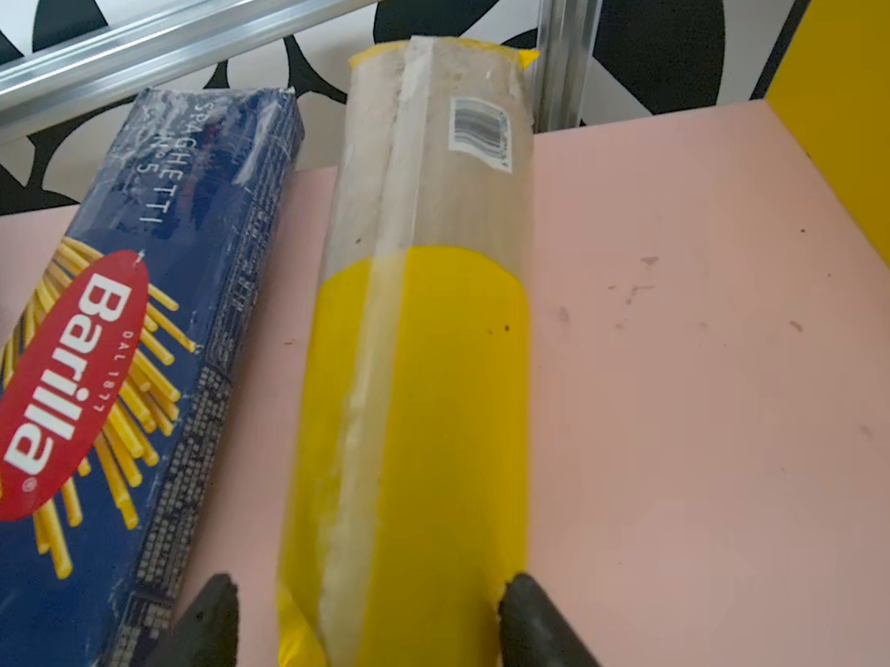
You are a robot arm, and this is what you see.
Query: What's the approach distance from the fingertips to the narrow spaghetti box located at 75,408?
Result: 6.2 cm
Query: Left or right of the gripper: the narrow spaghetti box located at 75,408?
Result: left
